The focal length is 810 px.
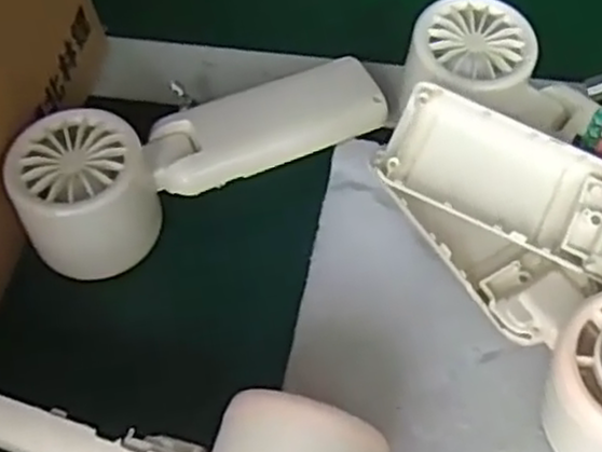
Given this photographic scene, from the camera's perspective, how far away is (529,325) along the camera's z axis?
0.976ft

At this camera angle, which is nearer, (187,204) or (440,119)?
(440,119)

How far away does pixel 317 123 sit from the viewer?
0.366 metres

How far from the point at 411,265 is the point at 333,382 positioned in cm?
5.9

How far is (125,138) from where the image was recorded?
33.8cm

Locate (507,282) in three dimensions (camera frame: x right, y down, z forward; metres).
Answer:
(0.081, 0.022, 0.314)

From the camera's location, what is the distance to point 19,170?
33.0 cm

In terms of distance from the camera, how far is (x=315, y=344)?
33.0 cm

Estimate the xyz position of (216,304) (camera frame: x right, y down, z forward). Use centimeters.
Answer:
(-3.8, 3.5, 37.0)

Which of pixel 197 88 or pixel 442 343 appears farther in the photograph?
pixel 197 88

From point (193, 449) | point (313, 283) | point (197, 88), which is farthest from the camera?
point (197, 88)

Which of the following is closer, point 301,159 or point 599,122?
point 599,122

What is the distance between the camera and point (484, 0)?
35.6cm

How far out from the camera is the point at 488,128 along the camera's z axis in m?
0.308

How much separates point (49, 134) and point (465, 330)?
0.189 metres

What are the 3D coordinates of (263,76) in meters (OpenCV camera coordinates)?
(-0.019, -0.078, 0.415)

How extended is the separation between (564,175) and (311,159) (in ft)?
0.396

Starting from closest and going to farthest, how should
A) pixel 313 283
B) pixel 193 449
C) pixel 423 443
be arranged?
pixel 193 449
pixel 423 443
pixel 313 283

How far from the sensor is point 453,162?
31.0cm

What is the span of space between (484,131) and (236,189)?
4.84 inches

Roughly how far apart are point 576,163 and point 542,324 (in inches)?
2.50

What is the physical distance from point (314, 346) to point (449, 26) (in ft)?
0.493

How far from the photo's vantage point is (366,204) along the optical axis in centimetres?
35.5
